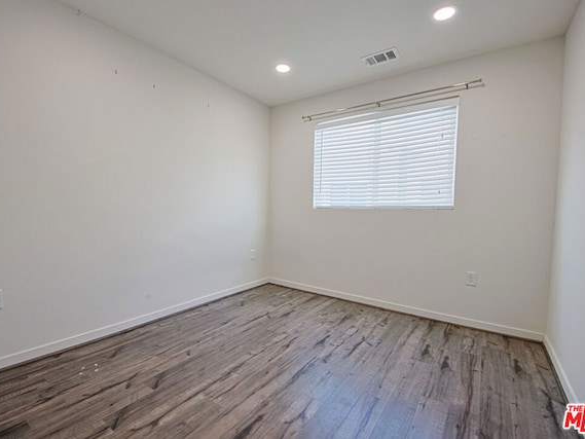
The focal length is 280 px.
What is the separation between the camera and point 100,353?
6.69 feet

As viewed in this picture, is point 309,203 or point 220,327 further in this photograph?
point 309,203

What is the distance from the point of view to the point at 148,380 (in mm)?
1735

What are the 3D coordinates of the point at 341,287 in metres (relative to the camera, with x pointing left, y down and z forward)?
(-0.61, 0.85, 3.49)

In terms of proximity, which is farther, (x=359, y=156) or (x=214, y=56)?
(x=359, y=156)

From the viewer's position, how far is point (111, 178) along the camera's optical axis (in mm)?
2293

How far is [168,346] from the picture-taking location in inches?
85.6

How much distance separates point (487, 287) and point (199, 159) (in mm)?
3134

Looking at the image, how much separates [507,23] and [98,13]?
10.3 feet

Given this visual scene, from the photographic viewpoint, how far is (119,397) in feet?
5.15

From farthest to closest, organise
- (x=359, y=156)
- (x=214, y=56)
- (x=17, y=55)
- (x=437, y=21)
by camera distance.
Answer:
1. (x=359, y=156)
2. (x=214, y=56)
3. (x=437, y=21)
4. (x=17, y=55)

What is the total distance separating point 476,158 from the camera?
8.61ft

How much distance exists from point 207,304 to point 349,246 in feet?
5.94

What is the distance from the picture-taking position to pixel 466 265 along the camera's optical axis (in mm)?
2700

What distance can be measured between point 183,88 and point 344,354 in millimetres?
2924

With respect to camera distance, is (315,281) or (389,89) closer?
(389,89)

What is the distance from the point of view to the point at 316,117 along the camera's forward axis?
3610 mm

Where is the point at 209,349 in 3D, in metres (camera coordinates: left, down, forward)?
(0.66, 1.02, 2.16)

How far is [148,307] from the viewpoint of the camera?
2603mm

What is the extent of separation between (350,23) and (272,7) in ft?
2.02

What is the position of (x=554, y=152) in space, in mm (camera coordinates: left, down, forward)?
(-2135, -545, 2333)

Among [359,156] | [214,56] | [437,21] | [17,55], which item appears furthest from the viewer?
[359,156]

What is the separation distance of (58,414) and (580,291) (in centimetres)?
296
